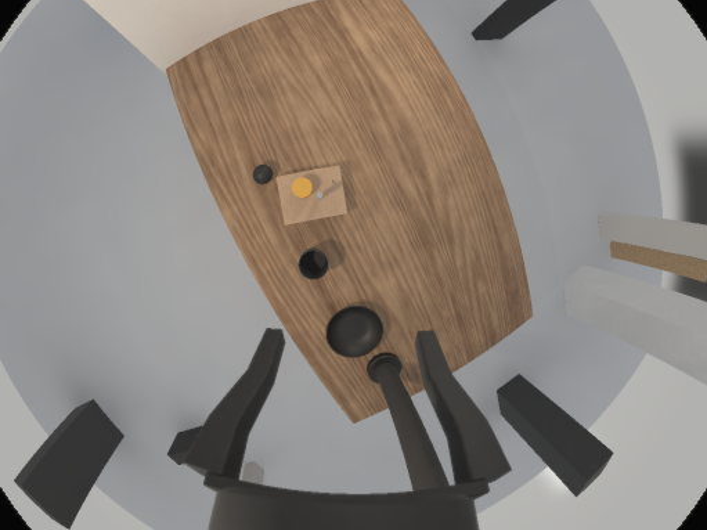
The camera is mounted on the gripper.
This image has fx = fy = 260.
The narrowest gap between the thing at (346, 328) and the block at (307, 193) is 196 mm.
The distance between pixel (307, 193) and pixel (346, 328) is 322 mm.
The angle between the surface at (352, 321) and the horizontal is 2 deg.
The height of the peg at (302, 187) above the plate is 29 mm.
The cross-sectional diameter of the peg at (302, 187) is 38 mm.
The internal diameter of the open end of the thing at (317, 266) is 57 mm.
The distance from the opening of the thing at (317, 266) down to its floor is 55 mm.
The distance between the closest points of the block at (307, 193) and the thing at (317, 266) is 57 mm.
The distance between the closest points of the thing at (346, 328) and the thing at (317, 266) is 91 mm.
